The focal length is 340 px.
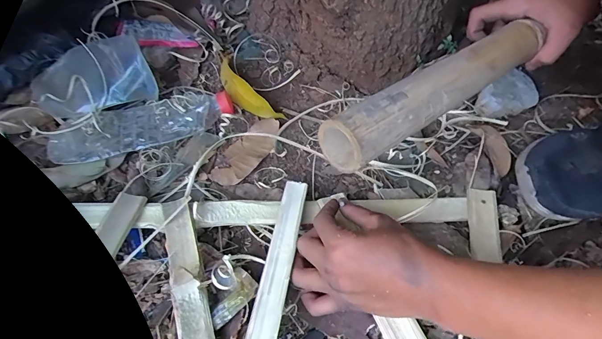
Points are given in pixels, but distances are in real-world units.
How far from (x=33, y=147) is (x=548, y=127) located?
26.28 inches

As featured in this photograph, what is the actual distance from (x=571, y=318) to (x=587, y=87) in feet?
1.429

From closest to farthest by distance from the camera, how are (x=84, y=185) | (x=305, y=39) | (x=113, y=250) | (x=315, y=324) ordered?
1. (x=315, y=324)
2. (x=113, y=250)
3. (x=84, y=185)
4. (x=305, y=39)

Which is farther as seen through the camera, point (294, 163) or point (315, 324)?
point (294, 163)

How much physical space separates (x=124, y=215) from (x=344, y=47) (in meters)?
0.322

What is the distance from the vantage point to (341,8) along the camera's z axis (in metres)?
0.390

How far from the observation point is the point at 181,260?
12.50 inches

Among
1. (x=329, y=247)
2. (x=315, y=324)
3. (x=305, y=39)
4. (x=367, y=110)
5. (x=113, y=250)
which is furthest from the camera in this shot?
(x=305, y=39)

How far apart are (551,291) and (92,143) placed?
1.526ft

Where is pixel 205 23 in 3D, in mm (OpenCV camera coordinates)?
(-155, -237, 556)

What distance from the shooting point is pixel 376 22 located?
0.388 meters

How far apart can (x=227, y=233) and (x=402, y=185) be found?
204 mm

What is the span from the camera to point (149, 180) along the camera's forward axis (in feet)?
1.297

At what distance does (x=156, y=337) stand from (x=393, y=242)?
0.222m

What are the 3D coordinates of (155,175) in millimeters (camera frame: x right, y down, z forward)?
(-173, 8, 408)

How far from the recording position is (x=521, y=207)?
36.8 centimetres

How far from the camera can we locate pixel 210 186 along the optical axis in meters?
0.397

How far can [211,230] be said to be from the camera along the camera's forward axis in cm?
36.6

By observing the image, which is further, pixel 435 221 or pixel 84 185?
pixel 84 185

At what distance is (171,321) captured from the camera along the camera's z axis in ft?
0.988

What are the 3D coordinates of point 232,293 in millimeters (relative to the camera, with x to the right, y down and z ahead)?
(-63, 114, 313)

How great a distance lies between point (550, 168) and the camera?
13.76 inches
